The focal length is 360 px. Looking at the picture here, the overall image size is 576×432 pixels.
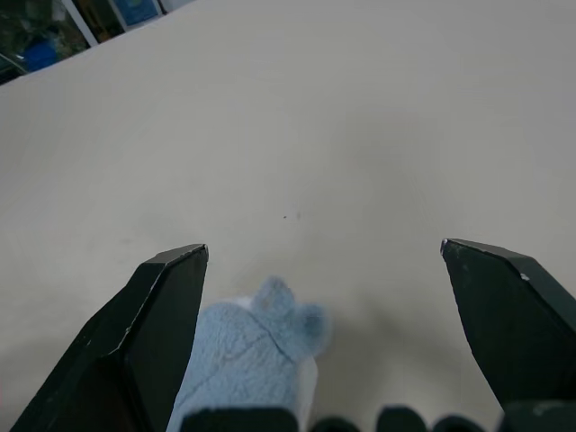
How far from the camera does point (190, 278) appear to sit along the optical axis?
9.2cm

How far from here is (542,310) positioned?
66 millimetres

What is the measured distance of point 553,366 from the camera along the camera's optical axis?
6.4cm

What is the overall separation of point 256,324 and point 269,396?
28 millimetres

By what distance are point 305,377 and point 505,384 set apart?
0.086 metres

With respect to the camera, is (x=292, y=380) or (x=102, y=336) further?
(x=292, y=380)

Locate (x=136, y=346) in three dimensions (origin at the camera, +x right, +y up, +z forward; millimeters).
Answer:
(-26, -23, 62)

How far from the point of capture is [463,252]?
9.4 cm

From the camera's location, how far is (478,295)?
87mm

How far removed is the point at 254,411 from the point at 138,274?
0.040 meters

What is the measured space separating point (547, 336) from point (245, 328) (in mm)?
107

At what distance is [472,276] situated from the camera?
0.294 ft

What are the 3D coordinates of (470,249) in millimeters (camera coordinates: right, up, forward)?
(48, -9, 91)

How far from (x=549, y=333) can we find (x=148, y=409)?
2.96 inches

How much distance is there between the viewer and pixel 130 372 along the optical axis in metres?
0.060

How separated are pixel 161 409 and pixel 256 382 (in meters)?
0.069

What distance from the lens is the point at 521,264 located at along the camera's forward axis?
0.077 m

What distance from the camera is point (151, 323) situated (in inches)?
2.65

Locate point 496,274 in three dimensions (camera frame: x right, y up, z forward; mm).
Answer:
(48, -14, 80)
